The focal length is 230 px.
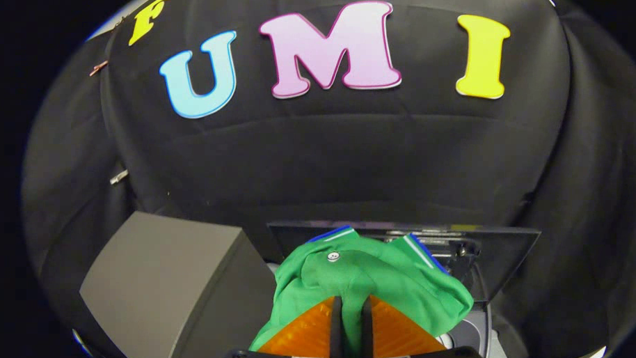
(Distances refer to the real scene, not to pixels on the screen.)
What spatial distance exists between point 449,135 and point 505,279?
482 mm

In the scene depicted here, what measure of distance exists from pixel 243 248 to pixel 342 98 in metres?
0.492

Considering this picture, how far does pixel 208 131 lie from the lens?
734 millimetres

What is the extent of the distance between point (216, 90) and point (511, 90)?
887 mm

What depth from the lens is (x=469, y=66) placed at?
1.431ft

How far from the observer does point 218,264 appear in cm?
26.4

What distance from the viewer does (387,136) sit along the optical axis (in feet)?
2.048

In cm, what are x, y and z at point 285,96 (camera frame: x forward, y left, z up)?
(62.2, 10.1, 27.5)

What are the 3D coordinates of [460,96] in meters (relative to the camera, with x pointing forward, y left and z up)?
(0.496, -0.370, 0.274)

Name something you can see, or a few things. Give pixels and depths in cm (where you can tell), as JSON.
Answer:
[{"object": "grey box-like block", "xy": [165, 288]}, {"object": "booth wall", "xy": [349, 166], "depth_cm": 70.9}, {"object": "green garment", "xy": [369, 277]}, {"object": "washing machine", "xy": [471, 333], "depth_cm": 24.1}]

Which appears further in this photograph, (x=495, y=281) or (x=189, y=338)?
(x=495, y=281)

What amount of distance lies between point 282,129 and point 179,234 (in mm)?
467

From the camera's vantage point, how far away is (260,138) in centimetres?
71.7

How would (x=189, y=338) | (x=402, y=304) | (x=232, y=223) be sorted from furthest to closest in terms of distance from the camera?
(x=232, y=223)
(x=189, y=338)
(x=402, y=304)

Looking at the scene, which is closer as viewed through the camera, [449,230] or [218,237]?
[449,230]

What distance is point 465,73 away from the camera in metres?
0.451

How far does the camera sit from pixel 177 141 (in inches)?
30.83

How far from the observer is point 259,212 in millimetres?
910
